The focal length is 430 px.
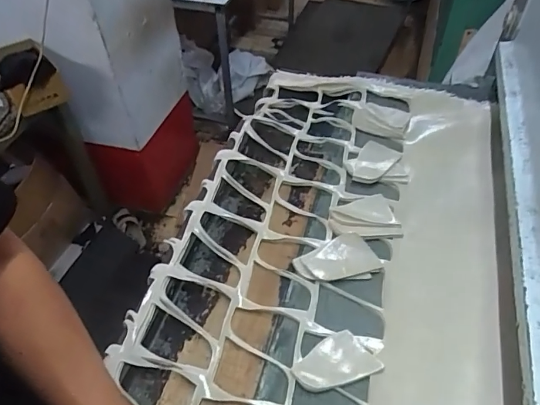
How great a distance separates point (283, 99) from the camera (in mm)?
935

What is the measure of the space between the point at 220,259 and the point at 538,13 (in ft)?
2.357

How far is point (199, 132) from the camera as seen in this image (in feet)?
8.662

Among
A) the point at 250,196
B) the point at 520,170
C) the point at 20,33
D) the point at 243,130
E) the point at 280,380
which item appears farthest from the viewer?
the point at 20,33

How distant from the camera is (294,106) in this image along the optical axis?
0.924m

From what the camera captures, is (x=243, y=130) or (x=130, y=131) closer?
(x=243, y=130)

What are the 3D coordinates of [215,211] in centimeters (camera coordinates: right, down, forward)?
(-8.2, 1.3, 65.1)

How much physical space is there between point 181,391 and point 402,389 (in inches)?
10.16

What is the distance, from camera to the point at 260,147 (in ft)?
2.543

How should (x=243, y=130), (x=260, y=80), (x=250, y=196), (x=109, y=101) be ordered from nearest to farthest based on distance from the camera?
(x=250, y=196)
(x=243, y=130)
(x=109, y=101)
(x=260, y=80)

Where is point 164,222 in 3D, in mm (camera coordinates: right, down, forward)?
(-506, 97, 2071)

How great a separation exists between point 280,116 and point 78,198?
1.454 metres

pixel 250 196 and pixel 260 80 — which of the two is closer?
pixel 250 196

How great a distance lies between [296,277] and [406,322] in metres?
0.155

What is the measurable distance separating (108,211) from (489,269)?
6.097 ft

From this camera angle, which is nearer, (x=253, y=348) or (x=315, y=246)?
(x=253, y=348)

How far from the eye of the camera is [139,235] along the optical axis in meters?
2.009

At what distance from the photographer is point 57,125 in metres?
1.730

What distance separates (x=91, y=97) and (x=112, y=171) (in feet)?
1.379

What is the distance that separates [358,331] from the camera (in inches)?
21.31

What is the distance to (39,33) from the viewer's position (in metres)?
1.399

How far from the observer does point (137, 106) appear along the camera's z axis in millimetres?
1731

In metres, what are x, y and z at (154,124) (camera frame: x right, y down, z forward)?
(-0.473, -0.321, 1.762)
